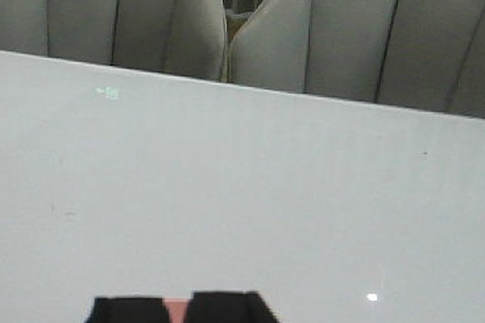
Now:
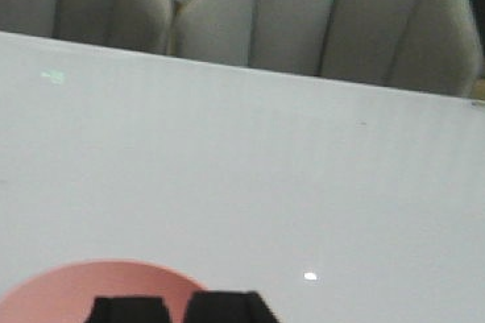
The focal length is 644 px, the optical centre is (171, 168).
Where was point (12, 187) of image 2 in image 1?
[77, 218]
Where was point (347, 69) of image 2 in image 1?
[404, 90]
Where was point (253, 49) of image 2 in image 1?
[309, 72]
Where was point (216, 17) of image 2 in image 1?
[271, 41]
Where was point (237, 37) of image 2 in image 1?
[293, 60]
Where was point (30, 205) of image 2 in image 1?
[95, 236]
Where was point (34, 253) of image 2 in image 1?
[101, 285]
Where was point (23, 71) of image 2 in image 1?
[84, 100]
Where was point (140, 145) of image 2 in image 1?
[199, 175]
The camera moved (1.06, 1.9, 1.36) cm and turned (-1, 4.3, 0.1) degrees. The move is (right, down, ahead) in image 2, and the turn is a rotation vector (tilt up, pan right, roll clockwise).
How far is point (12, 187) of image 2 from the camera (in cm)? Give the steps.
Match in image 1: (77, 218)
Lens distortion: small
With the camera's turn undone = (77, 218) rotated by (1, -4.3, -0.1) degrees = (27, 208)
Parallax in y = 208 − 187 = 21 px
Pixels from centre = 208 − 168 = 40 px
Depth = (focal length × move down − pixels from centre × move ahead) / parallax = (644 × 1.9 − 40 × 1.36) / 21 = (1223.6 − 54.4) / 21 = 1169.2 / 21 = 55.7 cm
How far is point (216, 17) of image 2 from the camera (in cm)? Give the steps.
Match in image 1: (271, 41)
Lens distortion: small
With the camera's turn undone = (271, 41) rotated by (1, -4.3, -0.1) degrees = (222, 30)
Parallax in y = 30 − 17 = 13 px
Pixels from centre = 30 − 168 = -138 px
Depth = (focal length × move down − pixels from centre × move ahead) / parallax = (644 × 1.9 − (-138) × 1.36) / 13 = (1223.6 − (-187.68)) / 13 = 1411.28 / 13 = 108.6 cm
